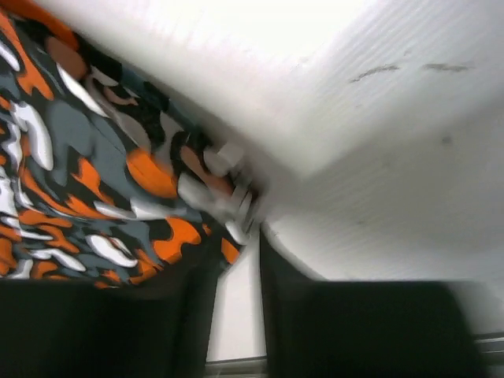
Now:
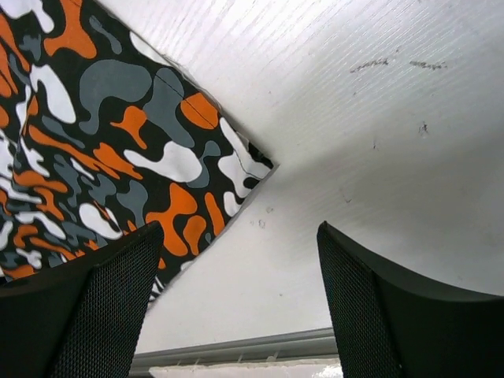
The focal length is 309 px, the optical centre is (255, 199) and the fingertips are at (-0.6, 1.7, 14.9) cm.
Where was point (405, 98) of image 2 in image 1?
[421, 106]
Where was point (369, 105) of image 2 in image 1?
[377, 117]
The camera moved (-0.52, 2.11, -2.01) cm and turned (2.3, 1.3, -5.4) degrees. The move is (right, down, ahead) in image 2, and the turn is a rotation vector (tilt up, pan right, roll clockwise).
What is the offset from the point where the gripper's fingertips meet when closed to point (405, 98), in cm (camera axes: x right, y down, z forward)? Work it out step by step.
In image 1: (421, 106)
Lens distortion: small
Corrected for the turn = (421, 106) rotated by (-2.3, -1.3, 5.4) degrees = (418, 136)
Parallax in y = 136 - 98 = 38 px
Pixels from centre = 136 - 199 = -63 px
Depth = (focal length * move down - pixels from centre * move ahead) / parallax = (309 * 2.11 - (-63) * (-2.01)) / 38 = (651.99 - 126.63) / 38 = 525.36 / 38 = 13.8 cm
Right of the camera = (x - centre x) * depth / focal length = (405 - 255) * 13.8 / 309 = 6.7 cm
Down from the camera = (y - centre y) * depth / focal length = (98 - 199) * 13.8 / 309 = -4.5 cm
From the fingertips = (right, down, depth) - fingertips = (6.7, -4.5, 13.8) - (-0.6, 1.7, 14.9) = (7.3, -6.2, -1.1) cm
Between the fingers? no
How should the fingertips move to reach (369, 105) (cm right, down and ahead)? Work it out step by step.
In image 1: (377, 117)
Lens distortion: small
Corrected for the turn = (377, 117) rotated by (-2.3, -1.3, 5.4) degrees = (374, 142)
Parallax in y = 142 - 105 = 37 px
Pixels from centre = 142 - 199 = -57 px
Depth = (focal length * move down - pixels from centre * move ahead) / parallax = (309 * 2.11 - (-57) * (-2.01)) / 37 = (651.99 - 114.57) / 37 = 537.42 / 37 = 14.5 cm
Right of the camera = (x - centre x) * depth / focal length = (369 - 255) * 14.5 / 309 = 5.3 cm
Down from the camera = (y - centre y) * depth / focal length = (105 - 199) * 14.5 / 309 = -4.4 cm
From the fingertips = (right, down, depth) - fingertips = (5.3, -4.4, 14.5) - (-0.6, 1.7, 14.9) = (5.9, -6.1, -0.4) cm
Between the fingers? no
